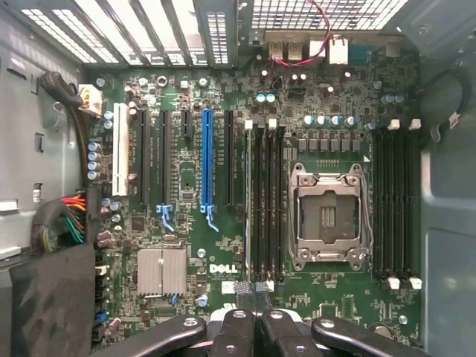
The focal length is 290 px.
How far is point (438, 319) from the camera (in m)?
0.262
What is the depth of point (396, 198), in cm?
28.1
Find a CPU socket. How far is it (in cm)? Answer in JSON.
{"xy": [326, 208], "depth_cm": 28.3}
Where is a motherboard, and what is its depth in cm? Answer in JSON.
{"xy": [271, 175], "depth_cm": 28.4}
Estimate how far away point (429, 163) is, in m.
0.280
